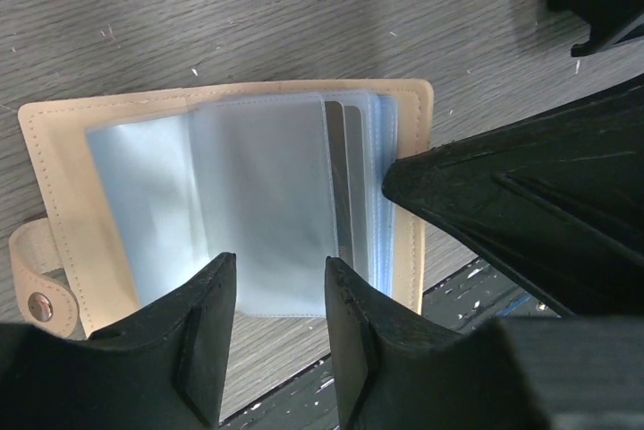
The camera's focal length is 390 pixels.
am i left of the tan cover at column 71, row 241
no
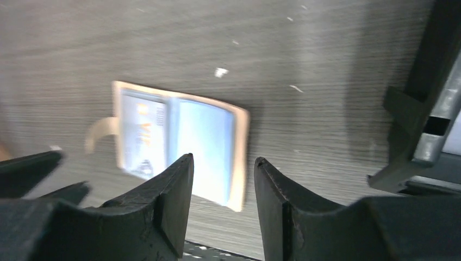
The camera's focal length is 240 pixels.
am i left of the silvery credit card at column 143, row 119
no
